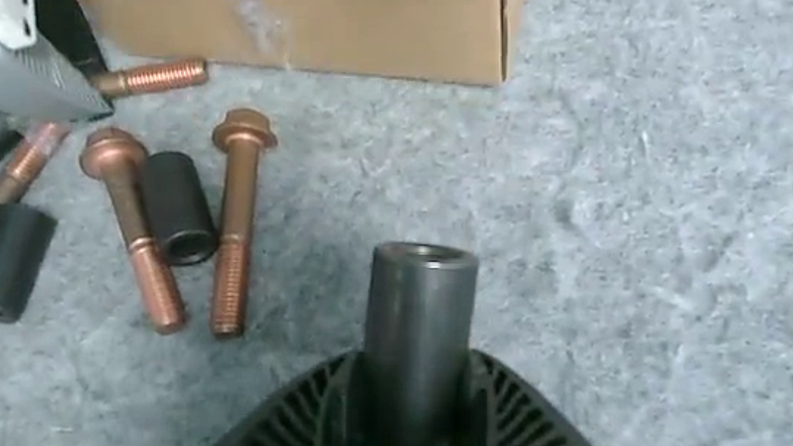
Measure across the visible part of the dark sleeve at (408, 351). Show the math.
Physical size: about 1.9 cm
Edges: (363, 347), (466, 358)
Apparent size = sqrt((466 - 363)^2 + (358 - 347)^2) = 104 px
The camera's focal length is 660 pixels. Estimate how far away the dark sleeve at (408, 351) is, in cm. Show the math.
Depth = focal length * physical size / apparent size = 660 * 1.9 / 104 = 12.1 cm
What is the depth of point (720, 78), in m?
0.224
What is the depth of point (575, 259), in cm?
19.7
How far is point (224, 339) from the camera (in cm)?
19.6
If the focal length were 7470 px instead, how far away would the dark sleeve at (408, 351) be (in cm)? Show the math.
Depth = focal length * physical size / apparent size = 7470 * 1.9 / 104 = 136.5 cm
